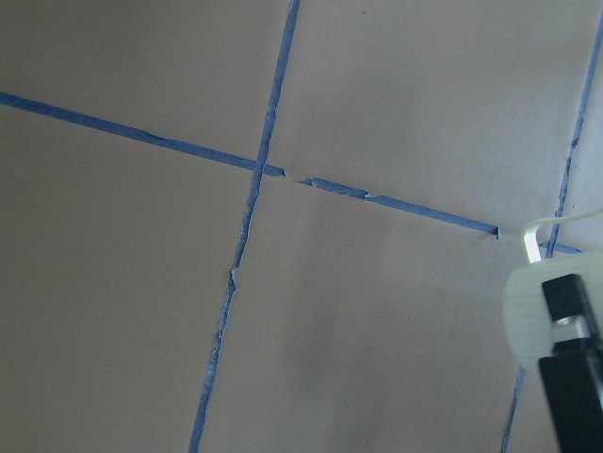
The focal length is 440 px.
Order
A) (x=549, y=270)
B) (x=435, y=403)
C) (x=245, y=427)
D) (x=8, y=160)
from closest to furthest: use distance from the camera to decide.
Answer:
(x=549, y=270)
(x=8, y=160)
(x=245, y=427)
(x=435, y=403)

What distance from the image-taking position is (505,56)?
1.707 feet

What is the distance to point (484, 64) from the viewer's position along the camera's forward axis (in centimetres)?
51.2

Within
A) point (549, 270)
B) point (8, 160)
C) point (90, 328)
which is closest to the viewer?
point (549, 270)

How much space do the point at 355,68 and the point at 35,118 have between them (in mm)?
308

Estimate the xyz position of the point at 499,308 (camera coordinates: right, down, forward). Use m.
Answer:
(0.246, 0.098, 0.545)

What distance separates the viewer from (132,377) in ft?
1.36

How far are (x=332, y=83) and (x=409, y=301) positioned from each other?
25.6cm

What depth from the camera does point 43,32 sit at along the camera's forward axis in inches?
14.68

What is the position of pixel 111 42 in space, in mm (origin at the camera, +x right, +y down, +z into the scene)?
(-170, -166, 390)

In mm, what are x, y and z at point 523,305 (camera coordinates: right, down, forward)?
(141, 48, 278)

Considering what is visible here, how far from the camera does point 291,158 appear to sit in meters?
0.45

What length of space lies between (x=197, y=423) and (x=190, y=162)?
0.26 m

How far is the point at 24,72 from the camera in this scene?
0.37m

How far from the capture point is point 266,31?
0.43 m

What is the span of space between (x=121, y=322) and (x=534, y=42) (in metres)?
0.56

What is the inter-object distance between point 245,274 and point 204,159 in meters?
0.12

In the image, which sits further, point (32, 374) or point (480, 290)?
point (480, 290)

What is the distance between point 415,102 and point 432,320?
0.25 meters

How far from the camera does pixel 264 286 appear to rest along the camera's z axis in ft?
1.48

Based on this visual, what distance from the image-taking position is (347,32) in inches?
17.98

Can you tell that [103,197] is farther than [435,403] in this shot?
No

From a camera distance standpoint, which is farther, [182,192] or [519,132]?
[519,132]
